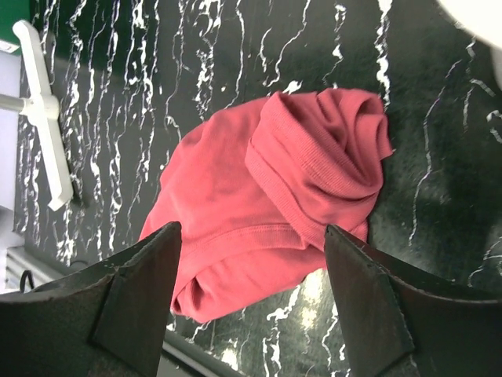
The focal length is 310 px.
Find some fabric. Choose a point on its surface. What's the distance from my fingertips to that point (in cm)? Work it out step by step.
Where the fingertips would meet: at (250, 232), depth ≈ 14.9 cm
Fabric: at (279, 166), depth ≈ 23.4 cm
Forward = object depth - fingertip depth = 23.4 - 14.9 = 8.5 cm
Right of the fingertips ≈ 2.1 cm
Down from the fingertips ≈ -3.8 cm
Straight-line distance = sqrt(forward^2 + right^2 + down^2) = sqrt(8.5^2 + 2.1^2 + (-3.8)^2) = 9.5 cm
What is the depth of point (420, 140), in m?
0.220
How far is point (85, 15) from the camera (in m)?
0.479
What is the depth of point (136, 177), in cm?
41.0
